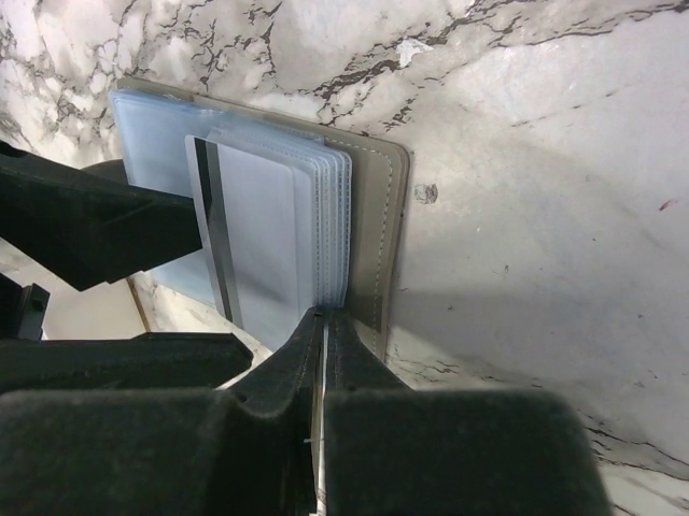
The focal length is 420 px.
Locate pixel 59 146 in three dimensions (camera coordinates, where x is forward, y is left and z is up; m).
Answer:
(0.296, 0.205, 0.081)

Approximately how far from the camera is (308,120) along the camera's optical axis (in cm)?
13.9

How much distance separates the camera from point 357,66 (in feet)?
0.39

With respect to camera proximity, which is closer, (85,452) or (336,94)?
(85,452)

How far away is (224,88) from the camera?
0.523ft

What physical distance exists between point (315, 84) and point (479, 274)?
0.08 m

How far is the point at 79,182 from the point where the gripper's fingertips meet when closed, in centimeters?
10.4

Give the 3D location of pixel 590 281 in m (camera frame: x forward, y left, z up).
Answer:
(0.101, -0.059, -0.005)

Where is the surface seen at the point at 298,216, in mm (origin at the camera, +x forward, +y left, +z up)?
(130, 15, 14)

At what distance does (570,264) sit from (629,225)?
1.6 cm

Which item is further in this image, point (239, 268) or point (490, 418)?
point (239, 268)

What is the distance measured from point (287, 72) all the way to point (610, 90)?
0.307 ft

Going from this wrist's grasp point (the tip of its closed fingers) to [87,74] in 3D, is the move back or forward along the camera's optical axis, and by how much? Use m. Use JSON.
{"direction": "forward", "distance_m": 0.078}

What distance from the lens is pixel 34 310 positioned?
0.569ft

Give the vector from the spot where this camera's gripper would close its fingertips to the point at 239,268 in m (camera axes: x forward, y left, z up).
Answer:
(0.017, 0.037, 0.017)

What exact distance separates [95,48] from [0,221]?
0.365 feet

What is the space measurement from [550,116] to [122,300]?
0.30m

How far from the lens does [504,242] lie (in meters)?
0.11

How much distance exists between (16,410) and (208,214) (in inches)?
5.36

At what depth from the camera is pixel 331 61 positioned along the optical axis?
124mm

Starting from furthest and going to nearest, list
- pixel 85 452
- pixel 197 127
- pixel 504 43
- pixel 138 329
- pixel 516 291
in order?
pixel 138 329 > pixel 197 127 > pixel 516 291 > pixel 504 43 > pixel 85 452

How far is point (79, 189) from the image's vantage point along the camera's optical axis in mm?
150

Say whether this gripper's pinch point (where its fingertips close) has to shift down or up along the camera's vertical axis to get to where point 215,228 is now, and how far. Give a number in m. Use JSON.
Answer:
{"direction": "up", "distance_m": 0.032}

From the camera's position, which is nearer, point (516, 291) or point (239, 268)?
point (516, 291)

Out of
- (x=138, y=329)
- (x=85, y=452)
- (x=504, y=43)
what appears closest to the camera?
(x=85, y=452)

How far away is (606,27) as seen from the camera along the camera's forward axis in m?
0.08

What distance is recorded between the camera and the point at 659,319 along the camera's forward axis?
0.311 feet
